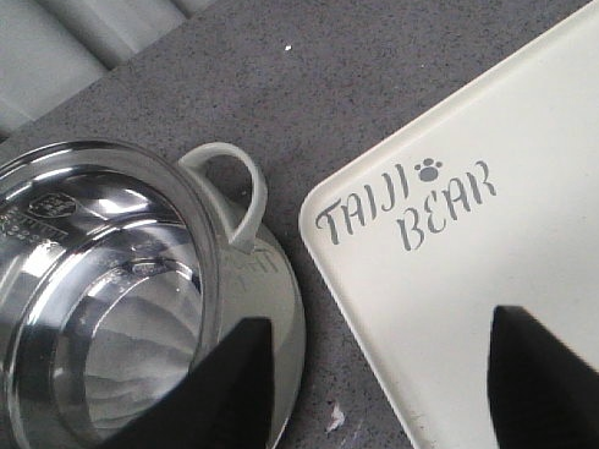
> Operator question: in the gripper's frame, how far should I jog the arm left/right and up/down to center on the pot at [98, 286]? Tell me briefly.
You'd move 20.1 cm to the left and 15.4 cm down.
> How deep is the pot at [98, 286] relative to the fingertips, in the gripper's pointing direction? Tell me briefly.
29.5 cm along the approach axis.
